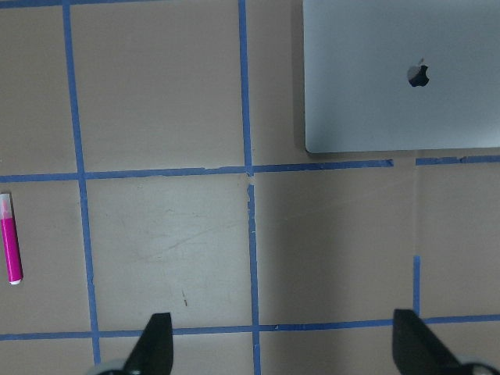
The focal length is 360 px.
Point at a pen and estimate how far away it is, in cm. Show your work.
Location: (10, 239)
Edge pixels: (3, 193), (16, 283)
Apparent size = sqrt((16 - 3)^2 + (283 - 193)^2) = 91 px
True size ≈ 13.3 cm
Depth = focal length * true size / apparent size = 360 * 13.3 / 91 = 52.6 cm
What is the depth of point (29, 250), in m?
0.530
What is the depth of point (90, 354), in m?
0.547
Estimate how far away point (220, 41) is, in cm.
49.8
